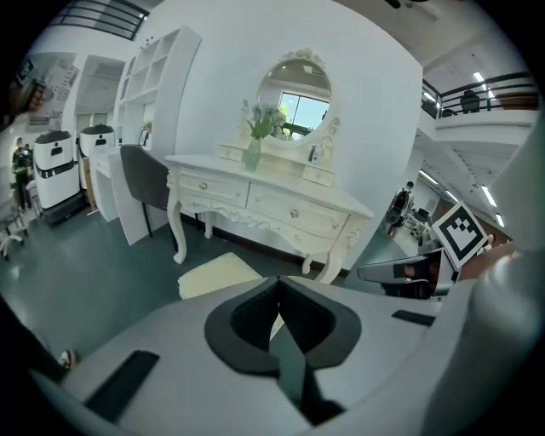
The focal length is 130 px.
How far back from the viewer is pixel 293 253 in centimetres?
112.2

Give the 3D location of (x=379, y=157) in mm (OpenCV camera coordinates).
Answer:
(721, -400, 697)

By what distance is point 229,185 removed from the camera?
0.517 meters

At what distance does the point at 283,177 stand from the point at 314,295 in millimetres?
561

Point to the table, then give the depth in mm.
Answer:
(264, 200), 507 mm

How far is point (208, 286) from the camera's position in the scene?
0.389 m

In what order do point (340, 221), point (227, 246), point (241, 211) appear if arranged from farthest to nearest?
point (227, 246) → point (241, 211) → point (340, 221)

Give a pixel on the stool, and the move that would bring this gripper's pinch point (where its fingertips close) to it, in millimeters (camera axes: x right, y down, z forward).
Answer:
(224,275), offset (-200, 175, 338)

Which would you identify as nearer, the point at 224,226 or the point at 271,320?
the point at 271,320

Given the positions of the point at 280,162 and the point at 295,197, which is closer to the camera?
the point at 295,197

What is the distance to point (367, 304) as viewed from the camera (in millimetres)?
53

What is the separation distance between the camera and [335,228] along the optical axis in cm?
46.9

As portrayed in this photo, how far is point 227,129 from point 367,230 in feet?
4.398

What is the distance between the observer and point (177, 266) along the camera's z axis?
795 millimetres

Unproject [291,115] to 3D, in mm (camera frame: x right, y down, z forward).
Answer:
(113, -667, 722)

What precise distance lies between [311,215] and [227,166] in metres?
0.419

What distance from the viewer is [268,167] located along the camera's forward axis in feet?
2.498

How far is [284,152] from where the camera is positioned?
30.41 inches

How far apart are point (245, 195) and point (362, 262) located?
1.685 m

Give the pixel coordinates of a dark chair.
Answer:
[144, 179]
